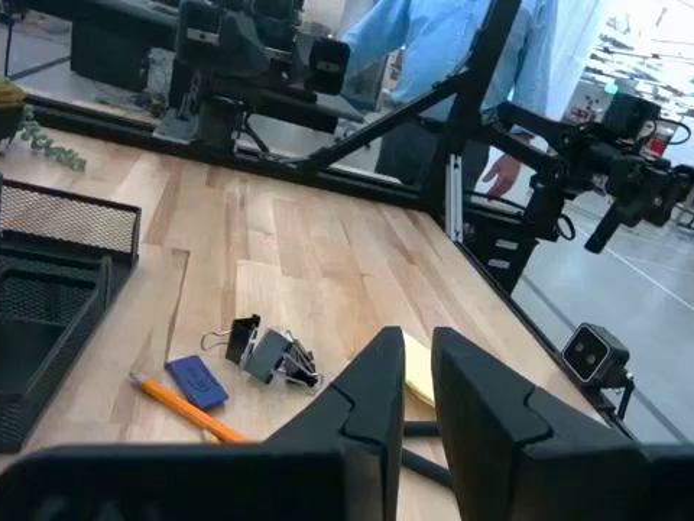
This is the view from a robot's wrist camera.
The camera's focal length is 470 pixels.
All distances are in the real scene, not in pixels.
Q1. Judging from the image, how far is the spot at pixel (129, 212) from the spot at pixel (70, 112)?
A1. 38.9 centimetres

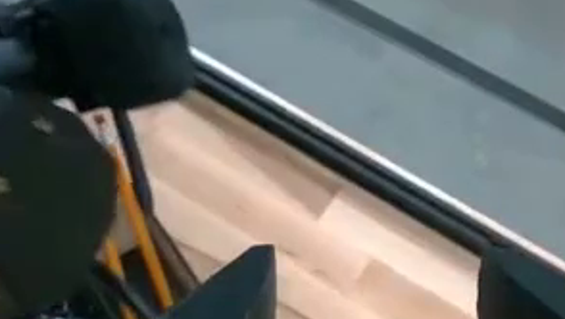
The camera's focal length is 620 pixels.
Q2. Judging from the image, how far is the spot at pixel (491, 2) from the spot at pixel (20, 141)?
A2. 201.3 centimetres

